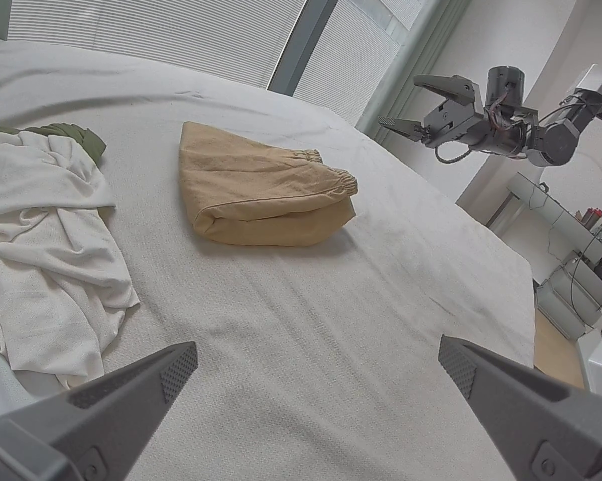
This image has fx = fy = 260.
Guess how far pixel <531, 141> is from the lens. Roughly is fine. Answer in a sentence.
Measured from the camera, pixel <531, 141> is 28 centimeters away.
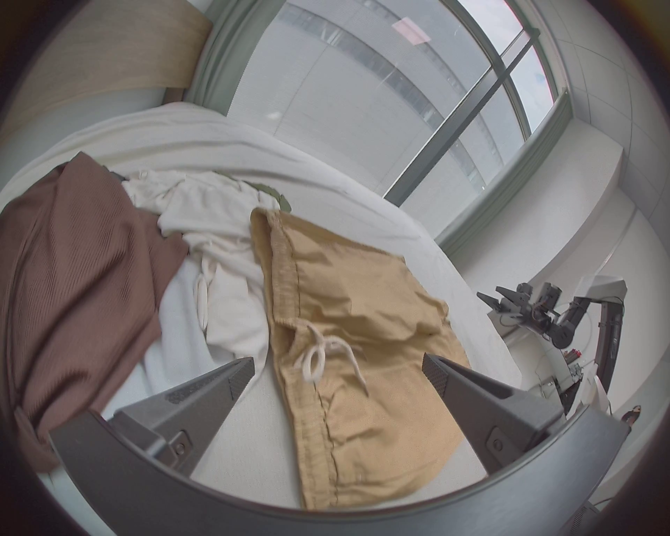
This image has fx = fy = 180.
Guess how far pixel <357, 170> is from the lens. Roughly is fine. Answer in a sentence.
Measured from the camera, pixel <357, 170> is 122 centimeters away.
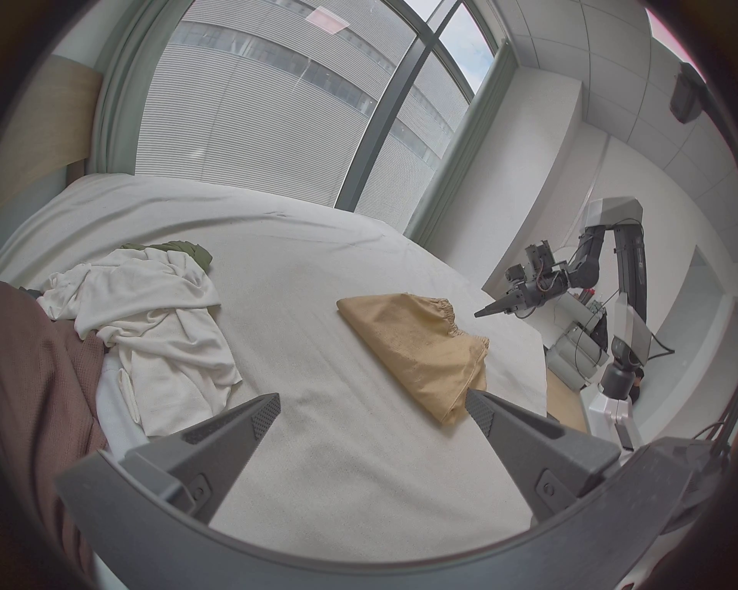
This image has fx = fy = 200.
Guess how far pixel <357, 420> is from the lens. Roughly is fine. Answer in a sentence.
Measured from the camera, pixel <357, 420> is 20 centimeters away.
